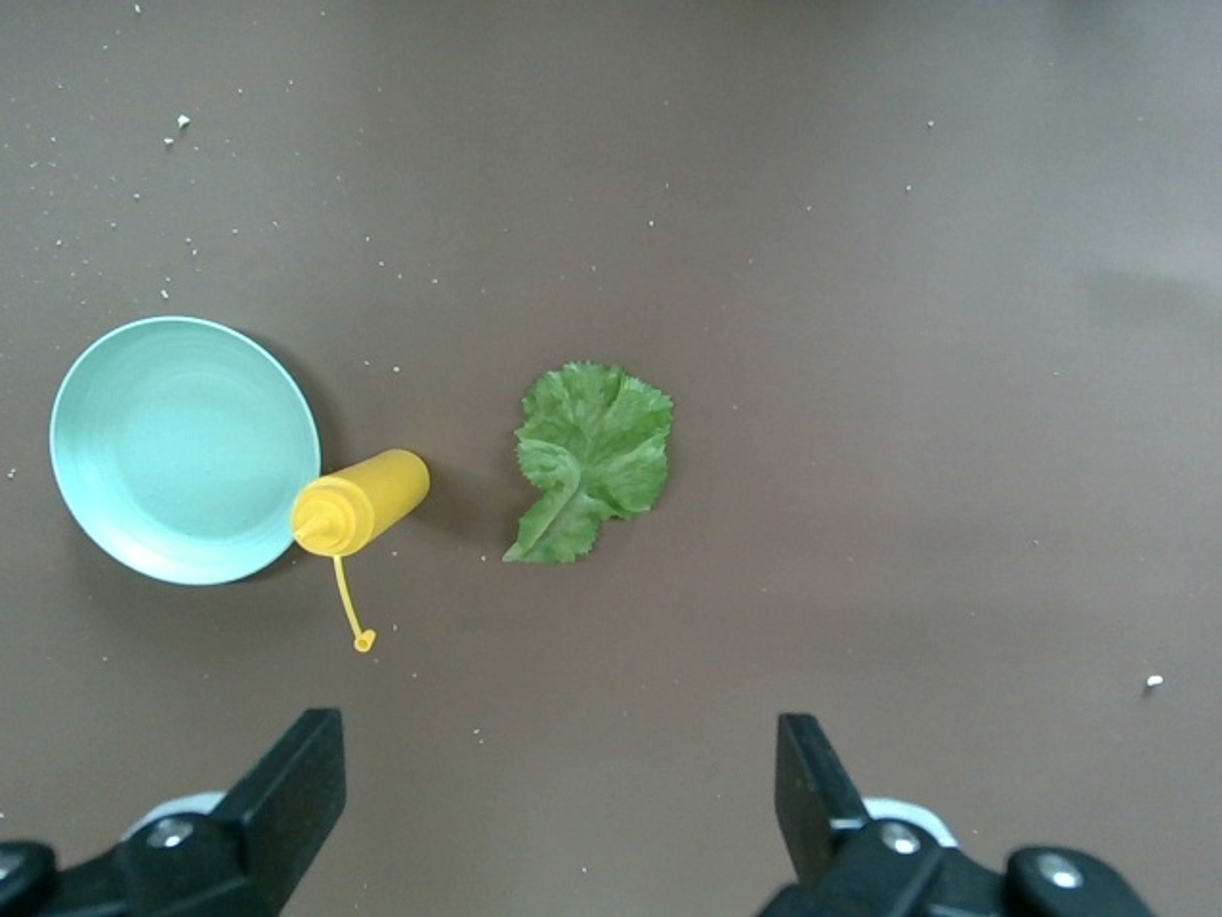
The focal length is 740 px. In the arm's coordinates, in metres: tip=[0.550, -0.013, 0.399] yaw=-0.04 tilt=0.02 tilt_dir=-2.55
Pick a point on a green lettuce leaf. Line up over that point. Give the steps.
Green lettuce leaf: pixel (592, 438)
Spot straight below the gripper: (605, 475)
Error right in the image ≈ -0.009 m
Error up in the image ≈ 0.028 m
Image right, in the arm's axes = (cos(yaw), sin(yaw)) = (cos(-0.04), sin(-0.04)) = (0.999, -0.040)
Image up, in the arm's axes = (-sin(yaw), cos(yaw)) = (0.040, 0.999)
Move = error right × image right + error up × image up = -0.009 × (0.999, -0.040) + 0.028 × (0.040, 0.999) = (-0.008, 0.028) m
Goal = tip + move = (0.550, -0.013) + (-0.008, 0.028) = (0.542, 0.015) m
Length of the move = √((-0.008)² + 0.028²) = 0.029 m
Lined up to begin with (within 0.02 m)? 0.029 ≥ 0.02, so no
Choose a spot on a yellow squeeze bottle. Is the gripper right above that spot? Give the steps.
Yellow squeeze bottle: pixel (346, 507)
Spot straight below the gripper: (605, 475)
Error right in the image ≈ -0.141 m
Error up in the image ≈ 0.004 m
Image right, in the arm's axes = (cos(yaw), sin(yaw)) = (cos(-0.04), sin(-0.04)) = (0.999, -0.040)
Image up, in the arm's axes = (-sin(yaw), cos(yaw)) = (0.040, 0.999)
Move = error right × image right + error up × image up = -0.141 × (0.999, -0.040) + 0.004 × (0.040, 0.999) = (-0.141, 0.010) m
Goal = tip + move = (0.550, -0.013) + (-0.141, 0.010) = (0.409, -0.003) m
Length of the move = √((-0.141)² + 0.010²) = 0.141 m
Lined up (within 0.02 m)? 0.141 ≥ 0.02, so no
